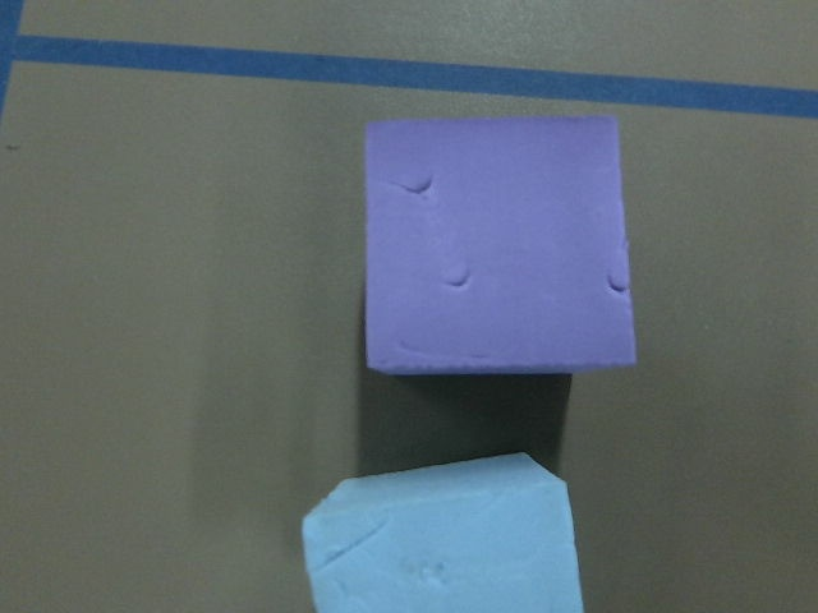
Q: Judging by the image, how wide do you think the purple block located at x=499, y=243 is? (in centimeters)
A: The purple block located at x=499, y=243: about 6.4 centimeters.
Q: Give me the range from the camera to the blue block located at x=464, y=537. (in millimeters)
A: It's roughly 137 millimeters from the lens.
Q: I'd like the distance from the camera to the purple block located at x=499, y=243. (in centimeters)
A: Somewhere near 14.6 centimeters.
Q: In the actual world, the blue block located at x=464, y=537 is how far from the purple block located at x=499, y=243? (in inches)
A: Roughly 2.8 inches.
